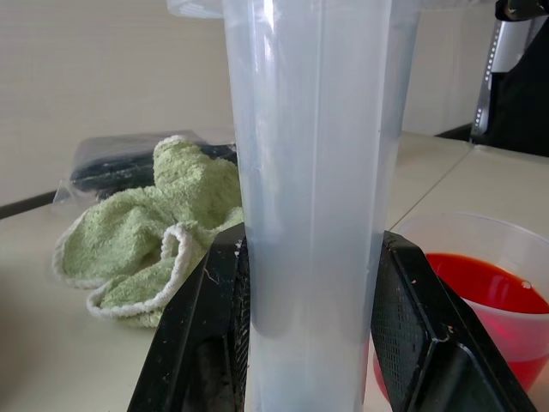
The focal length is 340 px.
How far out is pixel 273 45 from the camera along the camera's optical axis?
61 millimetres

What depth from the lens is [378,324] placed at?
8.2cm

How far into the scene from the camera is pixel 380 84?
61 mm

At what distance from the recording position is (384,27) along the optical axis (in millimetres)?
58

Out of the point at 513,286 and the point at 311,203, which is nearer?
the point at 311,203

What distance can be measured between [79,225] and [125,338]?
124mm

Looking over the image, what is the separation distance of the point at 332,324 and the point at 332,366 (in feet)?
0.042

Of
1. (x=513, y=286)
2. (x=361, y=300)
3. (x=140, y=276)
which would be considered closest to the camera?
(x=361, y=300)

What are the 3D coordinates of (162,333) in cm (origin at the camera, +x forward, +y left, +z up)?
(6.2, 2.0, -2.3)

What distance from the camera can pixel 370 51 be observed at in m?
0.059

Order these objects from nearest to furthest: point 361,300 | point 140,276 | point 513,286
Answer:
point 361,300 < point 513,286 < point 140,276

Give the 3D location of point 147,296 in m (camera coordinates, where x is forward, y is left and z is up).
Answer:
(0.258, 0.095, -0.067)

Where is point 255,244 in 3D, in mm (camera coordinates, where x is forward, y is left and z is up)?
(78, 4, -8)

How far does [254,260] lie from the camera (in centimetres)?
8.0

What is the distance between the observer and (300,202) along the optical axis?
2.68 inches

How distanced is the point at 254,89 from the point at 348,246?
0.121 ft

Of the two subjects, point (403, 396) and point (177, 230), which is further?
point (177, 230)

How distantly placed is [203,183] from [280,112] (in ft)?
0.859

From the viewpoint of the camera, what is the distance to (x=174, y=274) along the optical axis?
25.1 cm

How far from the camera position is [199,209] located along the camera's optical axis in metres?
0.316

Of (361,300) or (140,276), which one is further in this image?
(140,276)

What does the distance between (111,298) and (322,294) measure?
234 mm

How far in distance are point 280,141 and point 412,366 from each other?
1.95 inches
